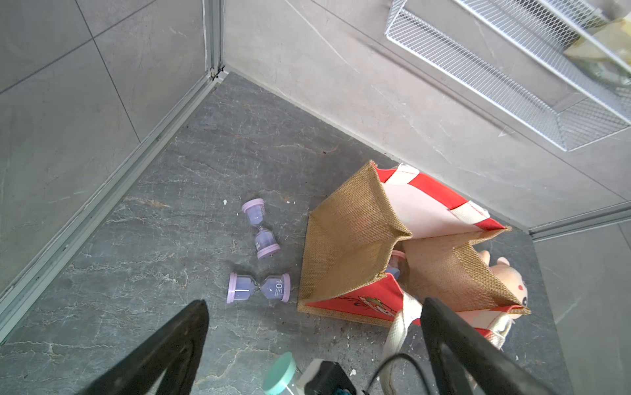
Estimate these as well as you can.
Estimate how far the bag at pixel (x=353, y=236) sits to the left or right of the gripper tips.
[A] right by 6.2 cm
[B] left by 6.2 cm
A
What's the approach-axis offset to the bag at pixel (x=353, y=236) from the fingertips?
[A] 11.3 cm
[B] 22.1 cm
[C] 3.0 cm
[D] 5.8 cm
B
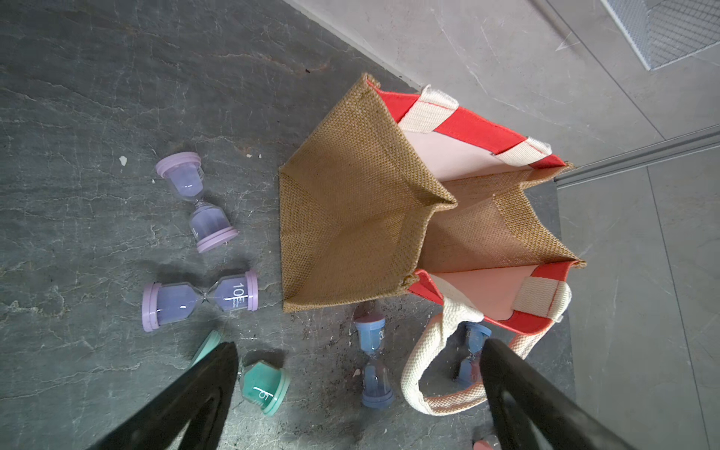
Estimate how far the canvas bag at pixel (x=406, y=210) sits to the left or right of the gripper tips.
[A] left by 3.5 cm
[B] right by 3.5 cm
B
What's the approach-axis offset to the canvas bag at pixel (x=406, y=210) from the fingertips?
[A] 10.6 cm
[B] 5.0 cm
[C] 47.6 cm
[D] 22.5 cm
A
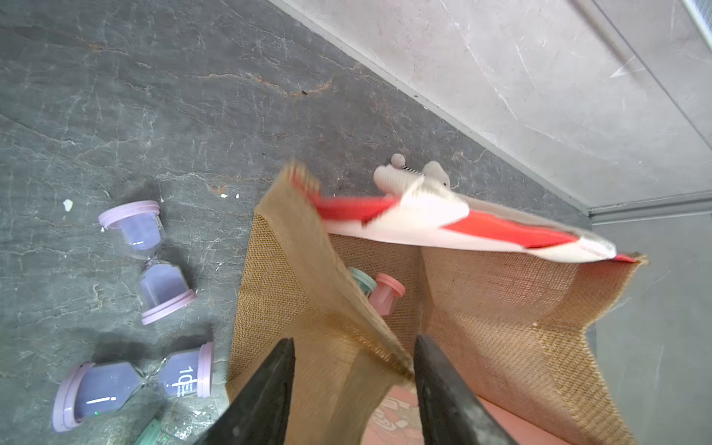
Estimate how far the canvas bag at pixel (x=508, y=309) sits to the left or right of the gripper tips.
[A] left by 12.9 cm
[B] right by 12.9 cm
B
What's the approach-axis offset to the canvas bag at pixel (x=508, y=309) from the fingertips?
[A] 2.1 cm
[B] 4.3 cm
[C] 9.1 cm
C
